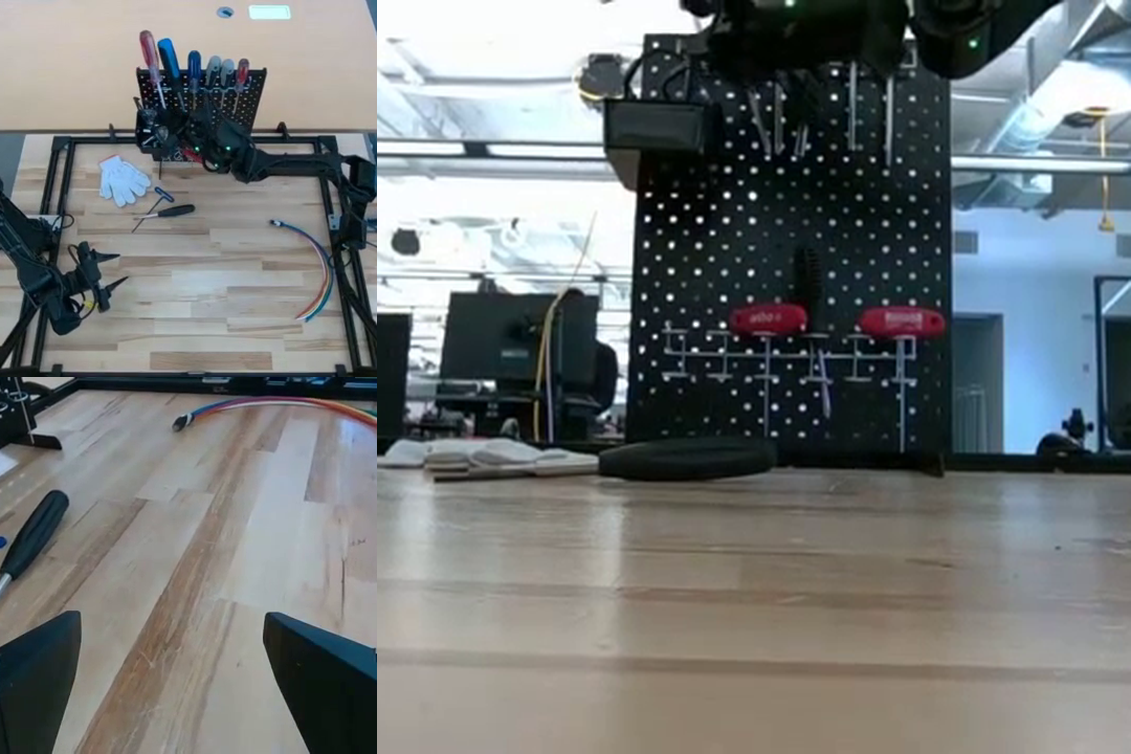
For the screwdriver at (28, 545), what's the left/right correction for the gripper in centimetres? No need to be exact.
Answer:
Left 12cm
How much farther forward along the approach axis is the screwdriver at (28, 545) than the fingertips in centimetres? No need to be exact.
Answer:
Approximately 21cm
